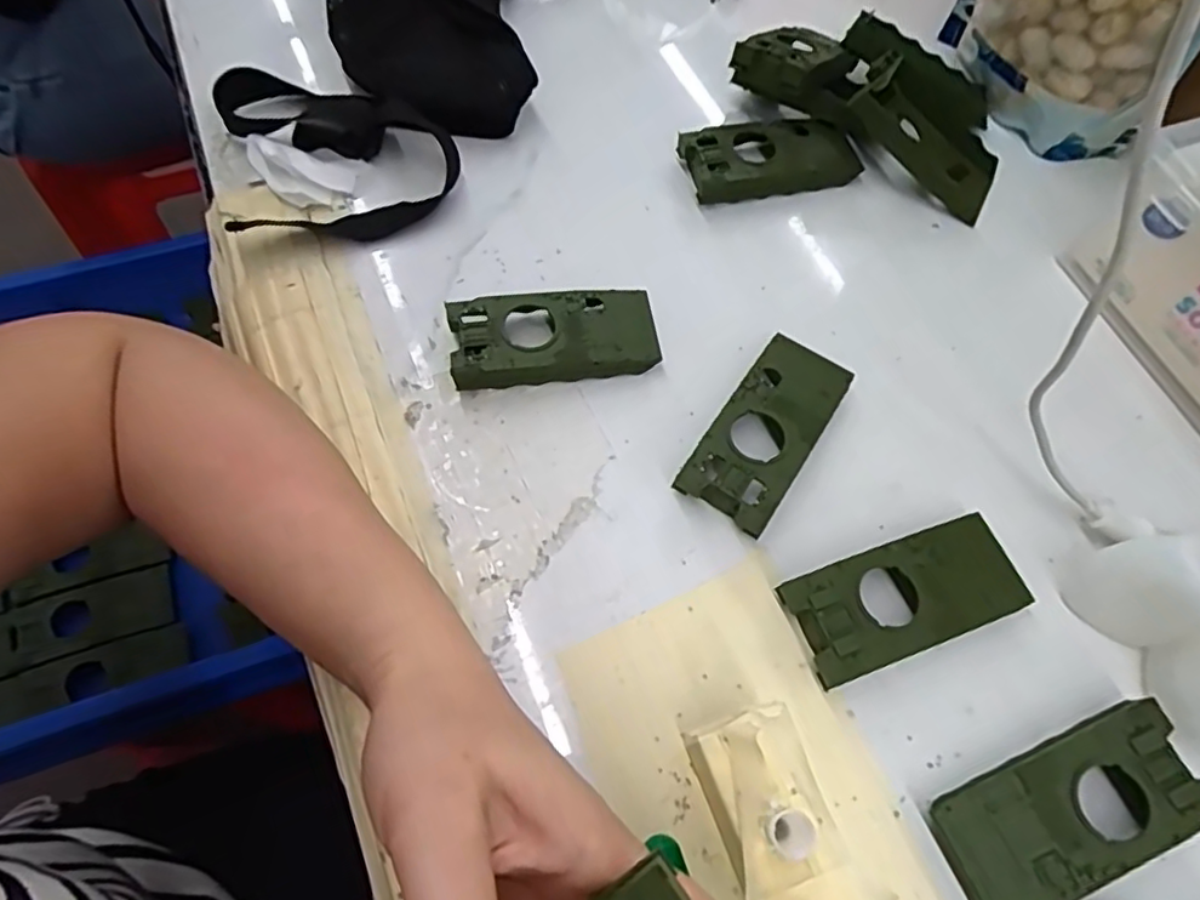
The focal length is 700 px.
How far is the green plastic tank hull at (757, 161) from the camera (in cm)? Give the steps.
Endpoints: (686, 168), (851, 145)
True span ~ 10.0 cm
Apparent span = sqrt((851 - 686)**2 + (168 - 145)**2) = 167 px
Distance from the camera = focal length * true span / apparent span = 700 * 10.0 / 167 = 41.9 cm
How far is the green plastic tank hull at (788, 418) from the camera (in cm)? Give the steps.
Endpoints: (813, 351), (716, 508)
True span ~ 9.0 cm
Apparent span = sqrt((813 - 716)**2 + (508 - 351)**2) = 185 px
Distance from the camera = focal length * true span / apparent span = 700 * 9.0 / 185 = 34.1 cm
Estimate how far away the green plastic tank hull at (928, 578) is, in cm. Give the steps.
Endpoints: (804, 637), (1005, 553)
True span ~ 9.6 cm
Apparent span = sqrt((1005 - 804)**2 + (637 - 553)**2) = 218 px
Distance from the camera = focal length * true span / apparent span = 700 * 9.6 / 218 = 30.8 cm
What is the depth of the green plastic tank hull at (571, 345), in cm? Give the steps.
Endpoints: (451, 353), (656, 334)
True span ~ 10.6 cm
Apparent span = sqrt((656 - 451)**2 + (353 - 334)**2) = 206 px
Distance from the camera = focal length * true span / apparent span = 700 * 10.6 / 206 = 36.0 cm
